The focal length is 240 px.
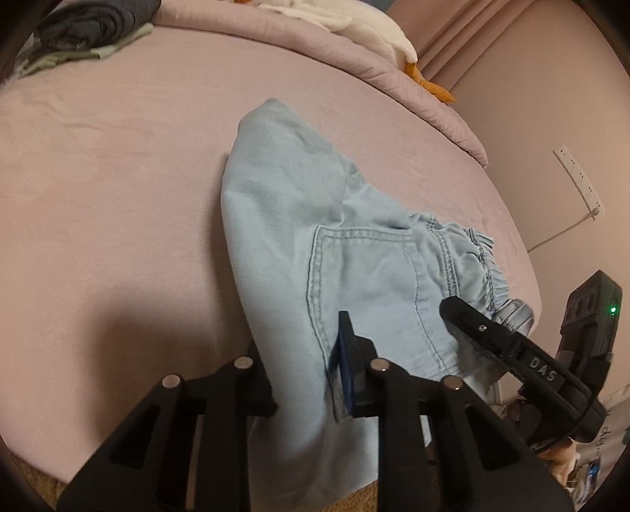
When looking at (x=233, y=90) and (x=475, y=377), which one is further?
(x=233, y=90)

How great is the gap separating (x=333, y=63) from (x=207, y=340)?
61.8 centimetres

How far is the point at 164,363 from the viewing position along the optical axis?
90 millimetres

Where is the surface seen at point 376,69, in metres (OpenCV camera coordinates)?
(0.154, -0.485, 0.475)

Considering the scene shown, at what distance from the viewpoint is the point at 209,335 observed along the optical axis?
0.108m

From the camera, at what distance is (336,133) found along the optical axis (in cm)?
27.2

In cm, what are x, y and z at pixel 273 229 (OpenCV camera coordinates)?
(-2.1, -1.3, 11.3)

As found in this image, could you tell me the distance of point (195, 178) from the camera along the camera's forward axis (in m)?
0.147

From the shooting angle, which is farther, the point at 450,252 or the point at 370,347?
the point at 450,252

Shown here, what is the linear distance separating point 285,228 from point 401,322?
0.101 m

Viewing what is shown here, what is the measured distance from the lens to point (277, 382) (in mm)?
78

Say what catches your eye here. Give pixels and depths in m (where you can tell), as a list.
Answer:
- pants [315,244]: 0.133 m
- back pocket [366,284]: 0.151 m
- bed [99,177]

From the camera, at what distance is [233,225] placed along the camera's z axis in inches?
4.23

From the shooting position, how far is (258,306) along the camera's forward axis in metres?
0.094

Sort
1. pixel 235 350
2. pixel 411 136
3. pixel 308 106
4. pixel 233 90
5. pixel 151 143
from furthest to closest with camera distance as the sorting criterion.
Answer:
1. pixel 411 136
2. pixel 308 106
3. pixel 233 90
4. pixel 151 143
5. pixel 235 350

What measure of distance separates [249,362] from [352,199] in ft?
0.415

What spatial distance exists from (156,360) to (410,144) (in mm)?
476

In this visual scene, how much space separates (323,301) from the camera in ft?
0.388
